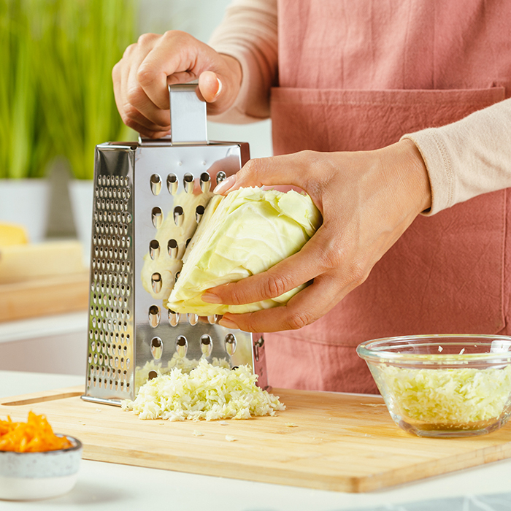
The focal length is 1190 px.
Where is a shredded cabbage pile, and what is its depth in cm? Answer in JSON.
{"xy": [204, 396], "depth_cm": 83.6}
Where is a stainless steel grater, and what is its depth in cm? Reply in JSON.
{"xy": [152, 255], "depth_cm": 87.0}
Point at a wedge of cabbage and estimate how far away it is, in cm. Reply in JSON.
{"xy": [242, 246], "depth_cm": 78.8}
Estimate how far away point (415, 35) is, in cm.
94.9
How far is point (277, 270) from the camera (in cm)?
77.7
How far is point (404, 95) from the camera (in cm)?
94.4
